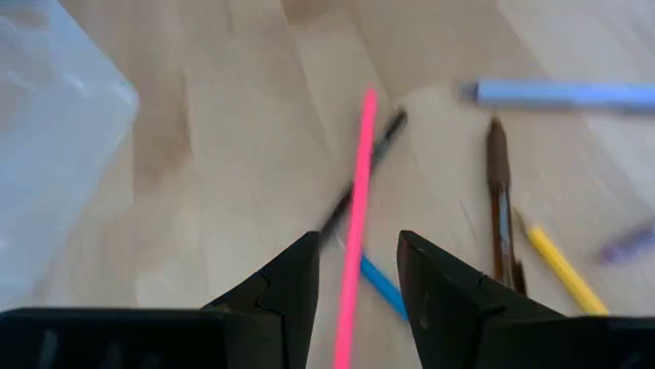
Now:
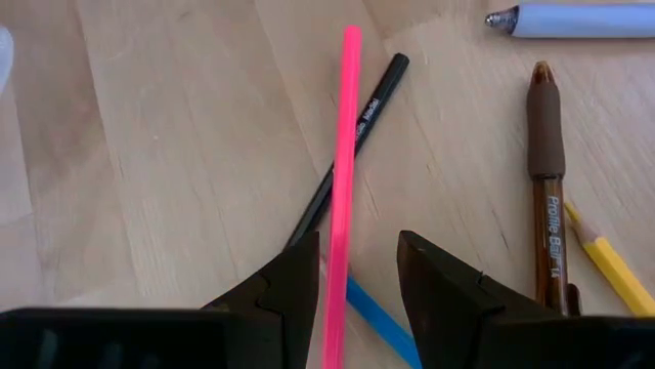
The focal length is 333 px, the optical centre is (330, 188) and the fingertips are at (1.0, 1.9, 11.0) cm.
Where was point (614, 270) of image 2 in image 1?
[545, 248]
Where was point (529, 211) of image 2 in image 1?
[489, 211]
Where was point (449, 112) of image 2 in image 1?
[435, 148]
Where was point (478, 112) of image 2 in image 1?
[454, 149]
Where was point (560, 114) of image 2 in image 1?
[507, 150]
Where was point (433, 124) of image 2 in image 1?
[424, 156]
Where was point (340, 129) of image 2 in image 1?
[358, 157]
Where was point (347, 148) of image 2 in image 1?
[363, 170]
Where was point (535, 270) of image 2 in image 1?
[493, 252]
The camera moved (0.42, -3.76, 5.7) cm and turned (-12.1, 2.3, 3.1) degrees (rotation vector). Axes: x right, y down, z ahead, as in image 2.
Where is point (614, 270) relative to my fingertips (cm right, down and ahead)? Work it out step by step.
Match in image 1: (545, 248)
Lens distortion: small
Corrected for the turn = (545, 248) rotated by (12.1, -2.3, -3.1) degrees = (525, 166)
Parallax in y = 166 − 270 = -104 px
Pixels from centre = 166 − 188 = -22 px
Depth = (focal length × move down − pixels from centre × move ahead) ÷ parallax = (333 × (-3.76) − (-22) × 5.7) ÷ (-104) = (-1252.08 − (-125.4)) ÷ (-104) = -1126.68 ÷ (-104) = 10.8 cm
Right of the camera ≈ 9.4 cm
Down from the camera ≈ 2.7 cm
From the fingertips = (right, down, depth) − fingertips = (9.4, 2.7, 10.8) − (1.0, 1.9, 11.0) = (8.4, 0.8, -0.2) cm
Would closing now pinch that exact spot? no
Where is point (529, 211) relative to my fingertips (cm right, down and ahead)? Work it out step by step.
Match in image 1: (489, 211)
Lens distortion: small
Corrected for the turn = (489, 211) rotated by (12.1, -2.3, -3.1) degrees = (474, 132)
Parallax in y = 132 − 211 = -79 px
Pixels from centre = 132 − 188 = -56 px
Depth = (focal length × move down − pixels from centre × move ahead) ÷ parallax = (333 × (-3.76) − (-56) × 5.7) ÷ (-79) = (-1252.08 − (-319.2)) ÷ (-79) = -932.88 ÷ (-79) = 11.8 cm
Right of the camera = (x − centre x) × depth ÷ focal length = (529 − 330) × 11.8 ÷ 333 = 7.1 cm
Down from the camera = (y − centre y) × depth ÷ focal length = (211 − 188) × 11.8 ÷ 333 = 0.8 cm
From the fingertips = (right, down, depth) − fingertips = (7.1, 0.8, 11.8) − (1.0, 1.9, 11.0) = (6.1, -1.1, 0.8) cm
Would closing now pinch that exact spot? no
